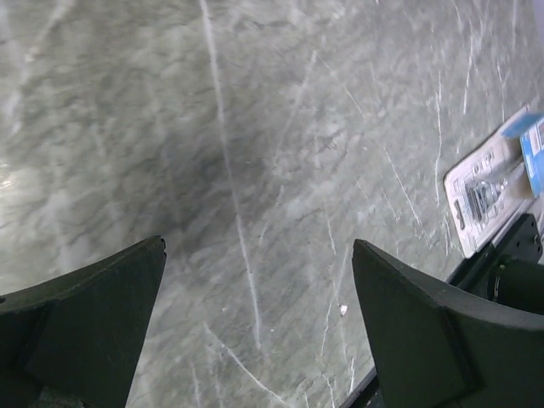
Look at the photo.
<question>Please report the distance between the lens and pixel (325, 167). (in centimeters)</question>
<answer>26.1 cm</answer>
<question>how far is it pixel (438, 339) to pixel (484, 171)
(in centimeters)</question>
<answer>36.8 cm</answer>
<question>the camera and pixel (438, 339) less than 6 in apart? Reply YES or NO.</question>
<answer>YES</answer>
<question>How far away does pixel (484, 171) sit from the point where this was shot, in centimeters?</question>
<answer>37.1 cm</answer>
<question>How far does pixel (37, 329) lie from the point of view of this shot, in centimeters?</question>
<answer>6.9 cm</answer>
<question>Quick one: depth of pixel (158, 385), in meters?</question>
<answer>0.208 m</answer>
